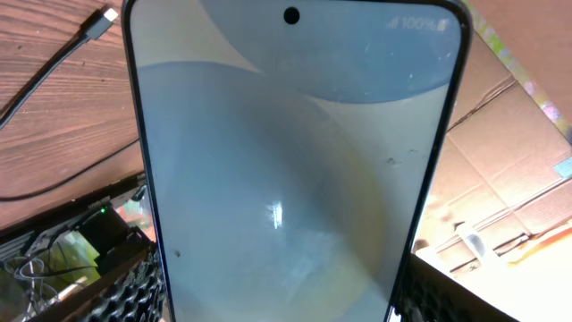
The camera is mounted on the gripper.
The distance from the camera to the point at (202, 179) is 3.0 inches.
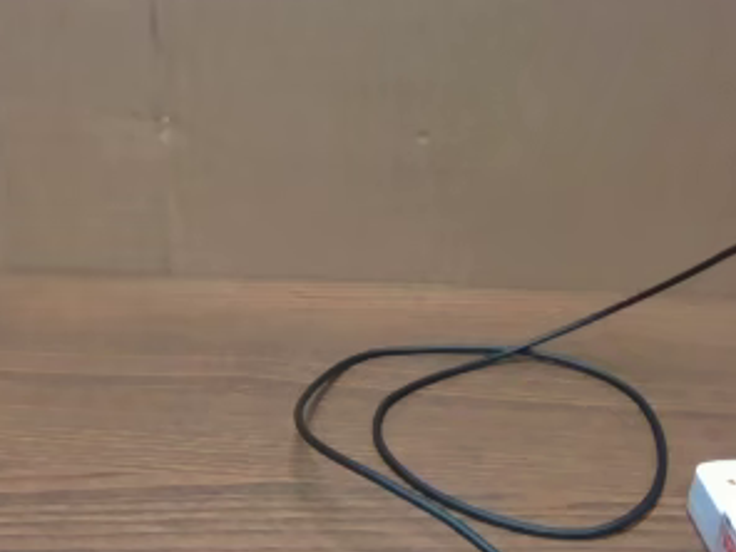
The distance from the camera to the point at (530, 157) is 23.4 inches.
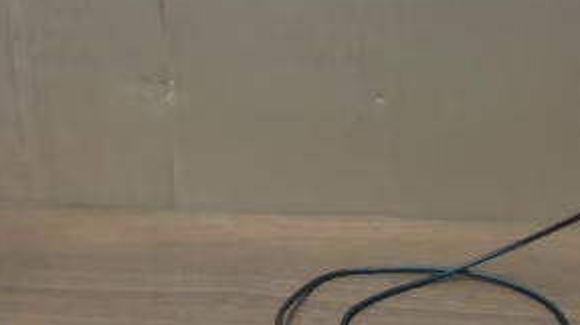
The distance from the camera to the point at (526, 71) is 22.6 inches.
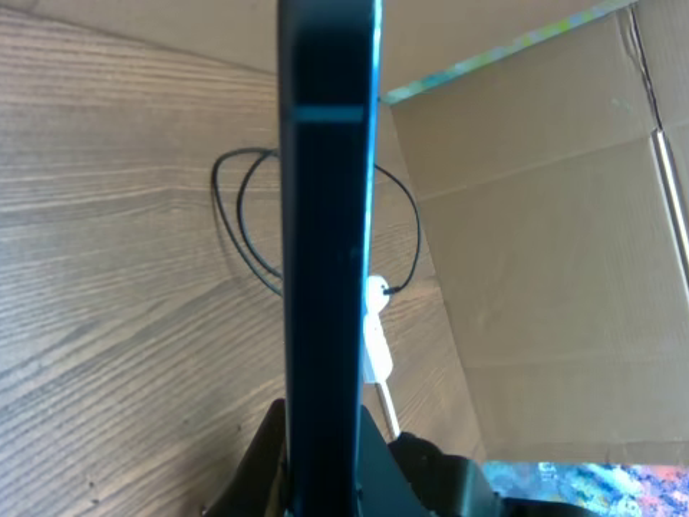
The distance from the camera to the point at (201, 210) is 18.9 inches.
